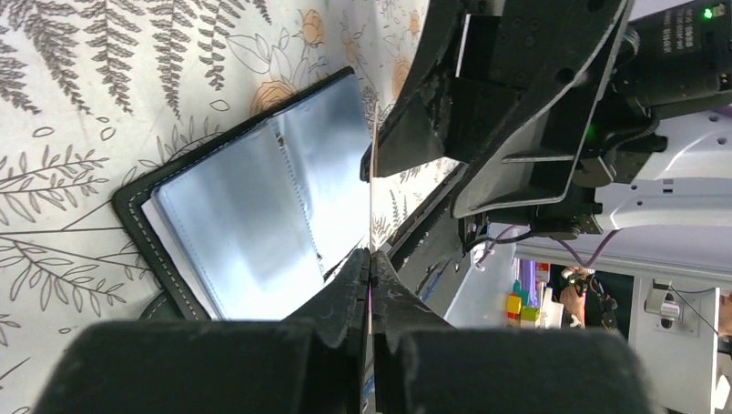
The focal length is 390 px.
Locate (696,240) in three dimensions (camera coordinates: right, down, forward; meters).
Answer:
(0.655, 0.067, 0.752)

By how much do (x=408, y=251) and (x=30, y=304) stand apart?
0.270 metres

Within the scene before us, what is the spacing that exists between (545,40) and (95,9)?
0.610 ft

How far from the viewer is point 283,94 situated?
0.193m

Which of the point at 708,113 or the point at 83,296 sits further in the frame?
the point at 708,113

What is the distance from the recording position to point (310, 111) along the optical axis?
20.1 cm

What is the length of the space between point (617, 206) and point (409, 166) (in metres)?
0.309

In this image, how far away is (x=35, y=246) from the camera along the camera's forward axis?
11.1 centimetres

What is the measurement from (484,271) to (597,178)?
328mm

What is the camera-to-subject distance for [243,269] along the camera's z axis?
0.557 ft

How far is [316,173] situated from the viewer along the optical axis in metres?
0.209

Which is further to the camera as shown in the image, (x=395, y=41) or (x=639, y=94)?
(x=395, y=41)

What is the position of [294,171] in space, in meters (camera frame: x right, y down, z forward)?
(-0.035, -0.017, 0.194)

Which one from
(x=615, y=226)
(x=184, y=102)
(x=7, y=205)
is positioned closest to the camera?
(x=7, y=205)

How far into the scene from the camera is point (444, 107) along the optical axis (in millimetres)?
229

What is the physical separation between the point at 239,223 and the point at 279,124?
0.167 feet

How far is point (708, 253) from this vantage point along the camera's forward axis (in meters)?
0.757

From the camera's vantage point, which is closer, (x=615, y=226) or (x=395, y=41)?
(x=395, y=41)

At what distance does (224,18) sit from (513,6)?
142 mm

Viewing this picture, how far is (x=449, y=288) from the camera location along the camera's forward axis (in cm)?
44.7

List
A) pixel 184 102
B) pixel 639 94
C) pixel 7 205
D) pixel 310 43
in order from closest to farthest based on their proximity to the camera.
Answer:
1. pixel 7 205
2. pixel 184 102
3. pixel 310 43
4. pixel 639 94

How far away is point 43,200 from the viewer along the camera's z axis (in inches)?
4.39

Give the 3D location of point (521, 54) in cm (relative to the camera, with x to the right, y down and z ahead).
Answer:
(8.1, -7.9, 20.1)
